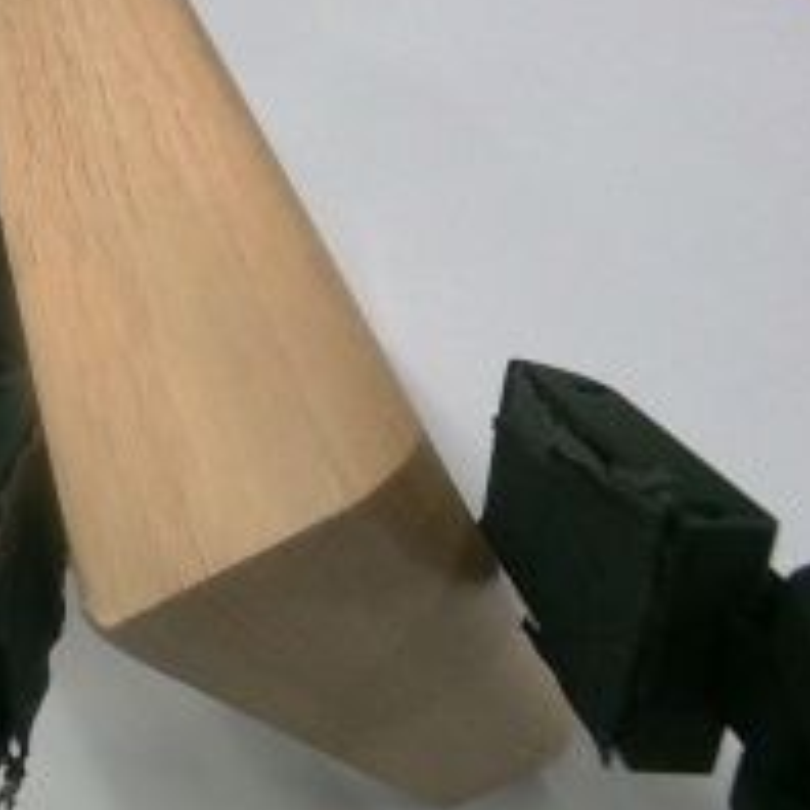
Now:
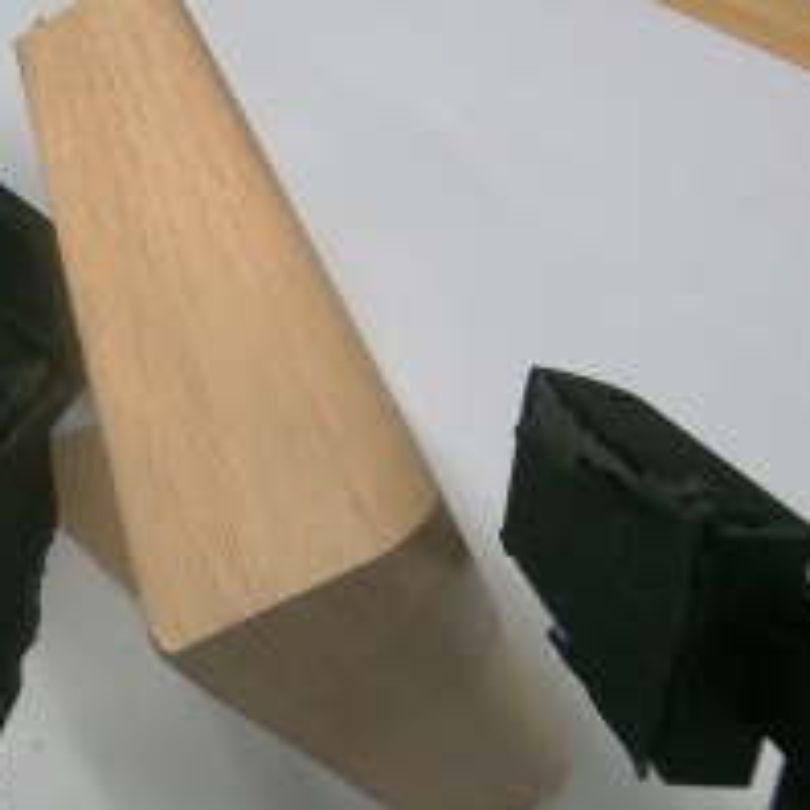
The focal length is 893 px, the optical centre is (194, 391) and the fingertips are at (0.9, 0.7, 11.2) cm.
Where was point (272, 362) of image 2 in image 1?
[224, 285]
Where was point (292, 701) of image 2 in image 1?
[263, 678]
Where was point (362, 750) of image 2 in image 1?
[345, 724]
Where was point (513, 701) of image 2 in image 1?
[510, 665]
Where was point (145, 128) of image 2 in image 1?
[86, 35]
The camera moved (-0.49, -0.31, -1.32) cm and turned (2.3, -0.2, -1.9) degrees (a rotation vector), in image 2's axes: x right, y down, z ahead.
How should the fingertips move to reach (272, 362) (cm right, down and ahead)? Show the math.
In image 1: (224, 285)
Lens distortion: small
With the camera's turn undone = (224, 285) rotated by (-2.3, 0.2, 1.9) degrees = (230, 322)
Disparity in x = 230 - 272 = -42 px
Pixels from centre = 230 - 194 = 36 px
Depth = (focal length * move right - pixels from centre * move ahead) / disparity = (893 * (-0.49) - 36 * (-1.32)) / (-42) = (-437.57 - (-47.52)) / (-42) = -390.05 / (-42) = 9.3 cm
Right of the camera = (x - centre x) * depth / focal length = (272 - 194) * 9.3 / 893 = 0.8 cm
Down from the camera = (y - centre y) * depth / focal length = (362 - 391) * 9.3 / 893 = -0.3 cm
Offset = (right, down, depth) - fingertips = (0.8, -0.3, 9.3) - (0.9, 0.7, 11.2) = (-0.1, -1.0, -1.9) cm
Would closing now pinch that exact spot? maybe
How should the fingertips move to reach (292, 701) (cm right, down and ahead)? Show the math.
In image 1: (263, 678)
Lens distortion: small
With the camera's turn undone = (263, 678) rotated by (-2.3, 0.2, 1.9) degrees = (257, 720)
Disparity in x = 257 - 292 = -35 px
Pixels from centre = 257 - 194 = 63 px
Depth = (focal length * move right - pixels from centre * move ahead) / disparity = (893 * (-0.49) - 63 * (-1.32)) / (-35) = (-437.57 - (-83.16)) / (-35) = -354.41 / (-35) = 10.1 cm
Right of the camera = (x - centre x) * depth / focal length = (292 - 194) * 10.1 / 893 = 1.1 cm
Down from the camera = (y - centre y) * depth / focal length = (701 - 391) * 10.1 / 893 = 3.5 cm
Offset = (right, down, depth) - fingertips = (1.1, 3.5, 10.1) - (0.9, 0.7, 11.2) = (0.2, 2.8, -1.1) cm
Would closing now pinch that exact spot? no
